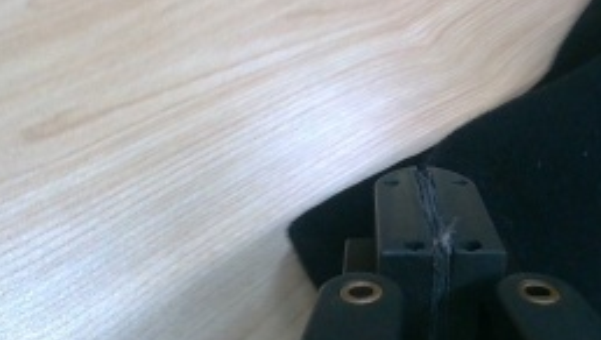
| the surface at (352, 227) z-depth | 18.5 cm |
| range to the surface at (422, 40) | 24.4 cm |
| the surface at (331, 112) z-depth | 21.5 cm |
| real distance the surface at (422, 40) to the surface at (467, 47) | 2.3 cm |
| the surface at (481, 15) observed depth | 25.9 cm |
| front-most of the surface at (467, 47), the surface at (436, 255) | the surface at (436, 255) |
